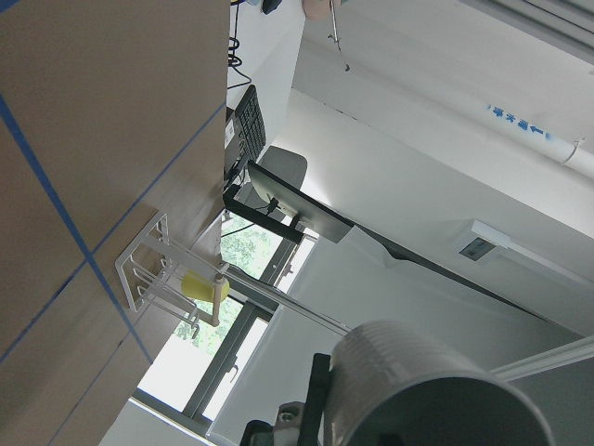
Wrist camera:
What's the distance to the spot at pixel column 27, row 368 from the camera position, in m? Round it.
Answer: Roughly 0.6 m.
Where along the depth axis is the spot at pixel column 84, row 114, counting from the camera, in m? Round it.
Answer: About 0.5 m.
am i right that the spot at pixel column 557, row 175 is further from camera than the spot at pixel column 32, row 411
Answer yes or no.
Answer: Yes.
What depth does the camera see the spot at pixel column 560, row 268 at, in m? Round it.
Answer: The spot at pixel column 560, row 268 sits about 2.6 m away.
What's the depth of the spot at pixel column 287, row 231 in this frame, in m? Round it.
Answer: 1.3 m from the camera.
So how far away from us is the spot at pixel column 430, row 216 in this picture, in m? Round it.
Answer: Approximately 2.8 m.
